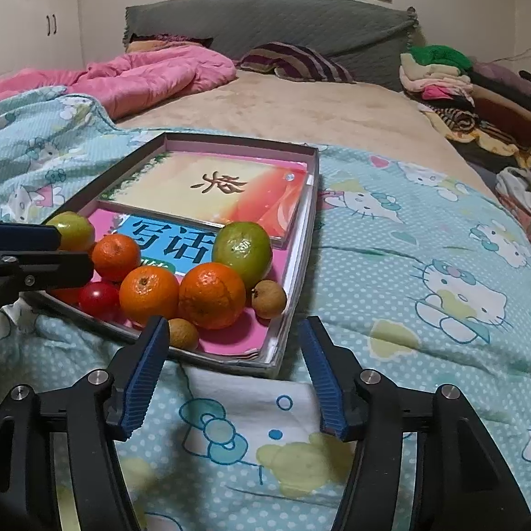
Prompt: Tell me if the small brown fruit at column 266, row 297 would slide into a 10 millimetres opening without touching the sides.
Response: Nope.

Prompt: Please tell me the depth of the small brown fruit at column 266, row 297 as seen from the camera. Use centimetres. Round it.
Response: About 17 centimetres.

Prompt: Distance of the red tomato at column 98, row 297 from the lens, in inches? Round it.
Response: About 7 inches.

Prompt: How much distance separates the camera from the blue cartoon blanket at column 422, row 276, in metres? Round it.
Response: About 0.20 metres.

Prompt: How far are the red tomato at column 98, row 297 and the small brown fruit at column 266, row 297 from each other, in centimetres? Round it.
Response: About 11 centimetres.

